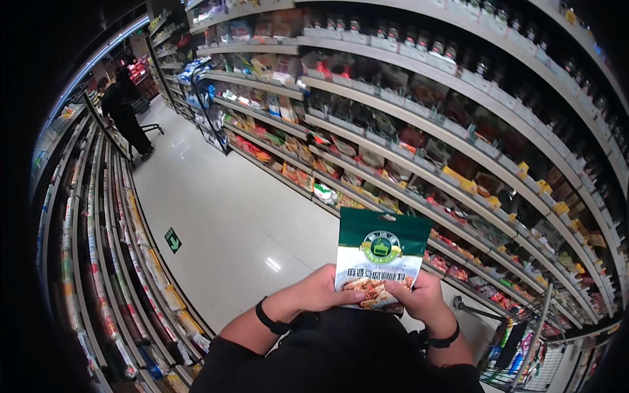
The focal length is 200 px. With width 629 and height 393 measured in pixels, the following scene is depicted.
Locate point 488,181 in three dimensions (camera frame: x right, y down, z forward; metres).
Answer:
(0.635, -0.094, 0.669)

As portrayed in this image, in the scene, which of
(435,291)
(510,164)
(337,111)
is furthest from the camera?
(337,111)

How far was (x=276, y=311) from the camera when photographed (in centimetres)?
28.1

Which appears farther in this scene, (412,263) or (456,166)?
(456,166)

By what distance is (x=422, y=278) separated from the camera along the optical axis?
0.270 m

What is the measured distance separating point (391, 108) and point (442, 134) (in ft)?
0.711

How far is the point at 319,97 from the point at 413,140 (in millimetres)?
523

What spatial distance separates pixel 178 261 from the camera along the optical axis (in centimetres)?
135.7

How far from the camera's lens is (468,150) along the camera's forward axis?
59.5 cm

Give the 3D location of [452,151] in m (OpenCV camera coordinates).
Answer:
(0.455, -0.207, 0.683)

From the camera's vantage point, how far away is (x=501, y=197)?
77.3 centimetres

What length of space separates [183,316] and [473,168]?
194.1 centimetres

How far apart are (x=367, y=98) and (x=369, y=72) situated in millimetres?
114

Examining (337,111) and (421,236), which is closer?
(421,236)

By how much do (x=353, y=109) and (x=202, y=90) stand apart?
1559 millimetres

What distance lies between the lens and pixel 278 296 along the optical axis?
0.292 meters

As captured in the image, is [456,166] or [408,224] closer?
[408,224]

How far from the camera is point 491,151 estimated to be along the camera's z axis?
0.538m

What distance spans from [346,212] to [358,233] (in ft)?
0.120

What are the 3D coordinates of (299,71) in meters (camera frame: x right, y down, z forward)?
(-0.198, -0.691, 0.873)

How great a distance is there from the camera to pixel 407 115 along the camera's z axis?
661 mm

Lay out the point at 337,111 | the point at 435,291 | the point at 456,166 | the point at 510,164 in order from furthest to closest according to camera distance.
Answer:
the point at 337,111
the point at 456,166
the point at 510,164
the point at 435,291

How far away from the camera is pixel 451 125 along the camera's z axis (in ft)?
1.899
